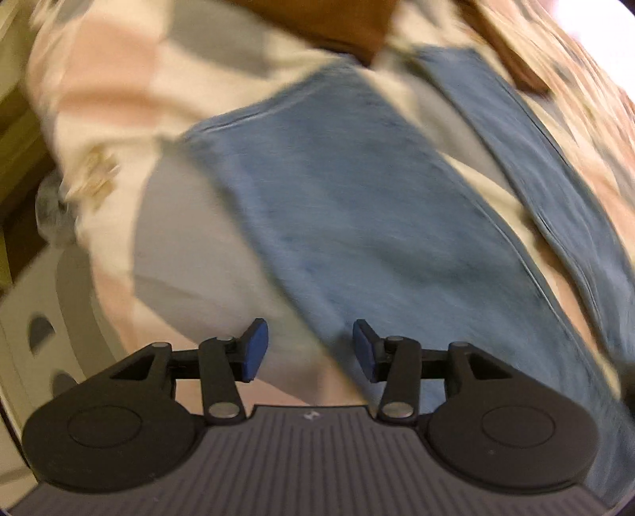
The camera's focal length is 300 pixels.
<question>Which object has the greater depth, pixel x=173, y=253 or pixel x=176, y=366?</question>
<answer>That would be pixel x=173, y=253.</answer>
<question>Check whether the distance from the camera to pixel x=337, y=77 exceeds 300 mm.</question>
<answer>no</answer>
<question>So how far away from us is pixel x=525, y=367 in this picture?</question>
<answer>Looks like 182 mm.</answer>
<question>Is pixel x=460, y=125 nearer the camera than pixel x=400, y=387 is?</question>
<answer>no</answer>
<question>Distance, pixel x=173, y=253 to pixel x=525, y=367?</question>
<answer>My estimate is 278 mm.</answer>
